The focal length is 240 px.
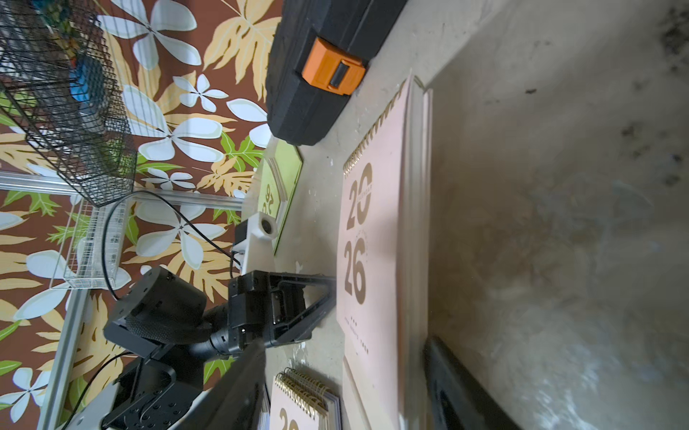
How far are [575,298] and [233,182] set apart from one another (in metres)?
0.92

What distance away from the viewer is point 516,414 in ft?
0.38

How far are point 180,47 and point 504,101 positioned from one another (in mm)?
530

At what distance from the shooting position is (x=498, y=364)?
0.408 ft

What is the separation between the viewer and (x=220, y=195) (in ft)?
3.05

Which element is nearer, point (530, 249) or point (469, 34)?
point (530, 249)

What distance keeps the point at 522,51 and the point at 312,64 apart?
0.524 ft

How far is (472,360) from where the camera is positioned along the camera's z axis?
136 millimetres

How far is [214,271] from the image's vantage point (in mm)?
869

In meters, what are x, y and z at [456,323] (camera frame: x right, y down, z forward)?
(0.069, 0.062, 0.146)

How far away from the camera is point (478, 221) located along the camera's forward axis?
13.8 centimetres

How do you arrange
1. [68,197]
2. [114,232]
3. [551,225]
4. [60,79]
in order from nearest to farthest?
[551,225], [60,79], [114,232], [68,197]

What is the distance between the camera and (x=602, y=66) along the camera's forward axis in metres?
0.10

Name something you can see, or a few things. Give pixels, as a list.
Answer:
- pale pink calendar (372, 242)

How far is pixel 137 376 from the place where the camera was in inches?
10.08

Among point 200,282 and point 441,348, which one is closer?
point 441,348

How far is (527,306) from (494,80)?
11.4 centimetres

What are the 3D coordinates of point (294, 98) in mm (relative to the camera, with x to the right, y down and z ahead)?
(-50, -112, 250)
